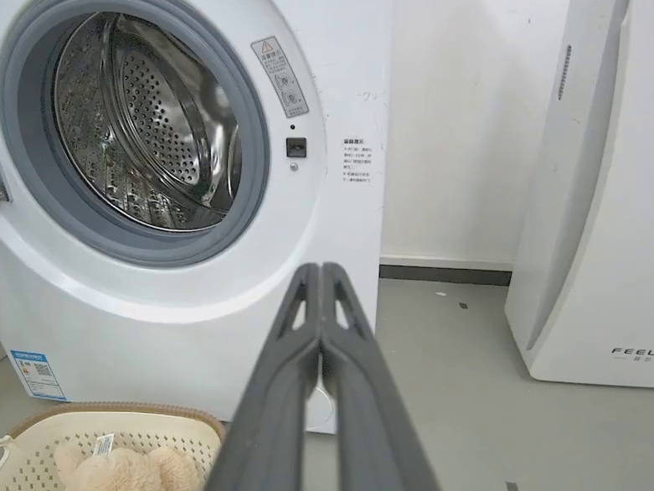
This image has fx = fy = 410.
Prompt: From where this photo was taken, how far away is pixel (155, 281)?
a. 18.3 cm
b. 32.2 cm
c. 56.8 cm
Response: c

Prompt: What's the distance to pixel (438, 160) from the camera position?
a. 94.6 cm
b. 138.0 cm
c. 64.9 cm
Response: a

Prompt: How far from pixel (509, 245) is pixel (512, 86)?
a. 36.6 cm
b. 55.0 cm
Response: a

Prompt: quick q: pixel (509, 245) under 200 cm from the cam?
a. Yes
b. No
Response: a

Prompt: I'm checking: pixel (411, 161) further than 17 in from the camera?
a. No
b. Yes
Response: b

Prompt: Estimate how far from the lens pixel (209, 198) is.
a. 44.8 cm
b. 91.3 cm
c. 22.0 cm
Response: b

